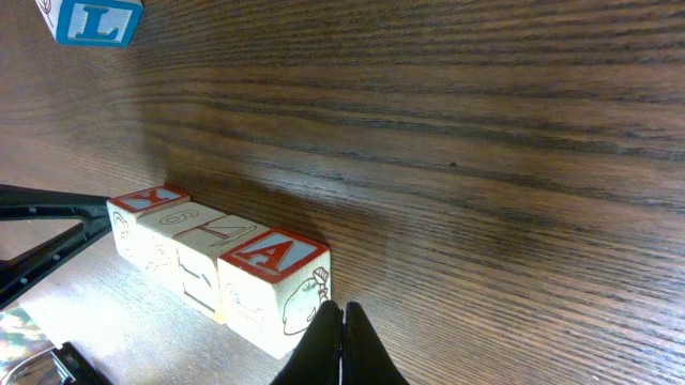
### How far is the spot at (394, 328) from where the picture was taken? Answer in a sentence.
The spot at (394, 328) lies at roughly 4.8 in from the camera.

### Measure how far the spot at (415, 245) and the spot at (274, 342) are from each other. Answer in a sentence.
From the spot at (415, 245) to the spot at (274, 342) it is 2.3 in.

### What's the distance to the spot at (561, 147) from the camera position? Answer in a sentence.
Measured from the camera, the spot at (561, 147) is 3.1 in away.

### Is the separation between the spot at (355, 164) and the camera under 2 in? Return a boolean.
False

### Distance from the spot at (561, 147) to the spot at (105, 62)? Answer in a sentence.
A string stretched from the spot at (105, 62) to the spot at (561, 147) would measure 9.1 in.

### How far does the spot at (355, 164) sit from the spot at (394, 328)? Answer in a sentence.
Between the spot at (394, 328) and the spot at (355, 164), the distance is 2.4 in.

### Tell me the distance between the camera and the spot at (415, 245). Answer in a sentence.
The range from the camera to the spot at (415, 245) is 4.2 in.

